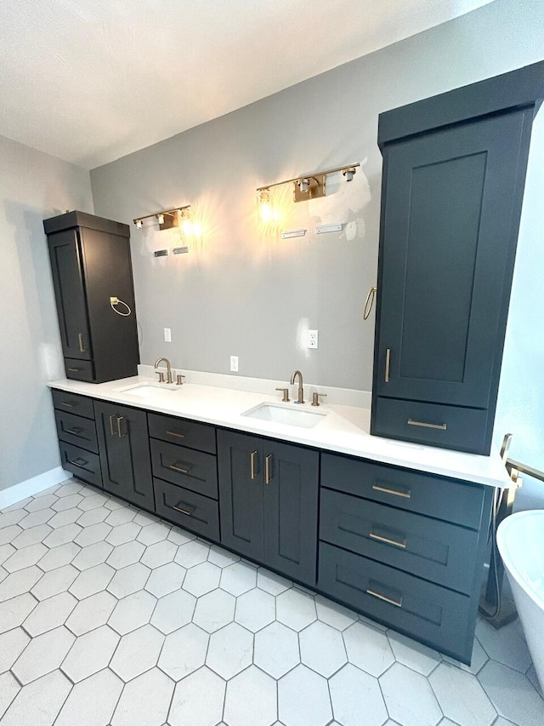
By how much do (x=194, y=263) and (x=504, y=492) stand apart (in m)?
2.28

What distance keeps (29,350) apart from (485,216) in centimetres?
297

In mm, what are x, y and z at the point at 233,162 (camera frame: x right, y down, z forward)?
(-252, -1299, 1966)

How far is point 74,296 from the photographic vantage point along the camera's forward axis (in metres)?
2.36

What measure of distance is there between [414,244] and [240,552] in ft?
5.70

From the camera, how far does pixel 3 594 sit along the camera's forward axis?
1559 mm

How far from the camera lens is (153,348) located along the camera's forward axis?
262 centimetres

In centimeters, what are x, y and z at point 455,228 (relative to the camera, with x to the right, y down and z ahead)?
(66, -49, 109)

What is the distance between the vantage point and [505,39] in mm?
1242

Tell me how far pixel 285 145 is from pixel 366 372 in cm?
141

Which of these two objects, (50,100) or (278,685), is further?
(50,100)

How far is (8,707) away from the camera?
1097mm

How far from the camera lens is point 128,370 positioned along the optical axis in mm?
2639

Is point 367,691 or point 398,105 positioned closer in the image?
point 367,691

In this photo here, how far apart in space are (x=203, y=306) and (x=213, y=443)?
1.08 metres

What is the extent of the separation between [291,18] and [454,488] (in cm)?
203

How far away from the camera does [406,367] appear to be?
1.24m

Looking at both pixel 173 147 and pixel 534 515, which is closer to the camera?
pixel 534 515

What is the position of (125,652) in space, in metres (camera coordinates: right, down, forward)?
(-0.62, 1.21, 1.27)

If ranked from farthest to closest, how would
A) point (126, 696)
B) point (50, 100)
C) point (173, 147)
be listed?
point (173, 147) > point (50, 100) > point (126, 696)

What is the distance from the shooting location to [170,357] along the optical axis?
99.3 inches

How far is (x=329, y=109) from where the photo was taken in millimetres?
1631

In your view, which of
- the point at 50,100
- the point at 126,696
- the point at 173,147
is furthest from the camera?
the point at 173,147
